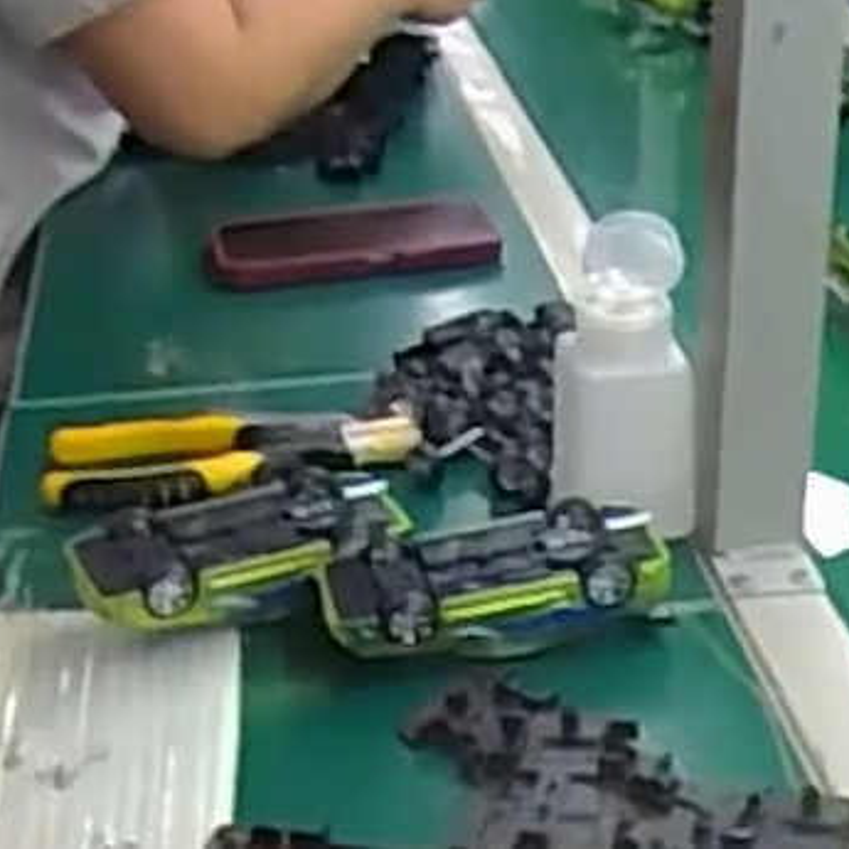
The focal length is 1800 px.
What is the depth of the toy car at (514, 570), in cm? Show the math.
Edges: (325, 627), (668, 550)
Physical size ~ 13.6 cm
Apparent size = sqrt((668 - 325)**2 + (627 - 550)**2) = 352 px
Depth = focal length * physical size / apparent size = 1800 * 13.6 / 352 = 69.5 cm
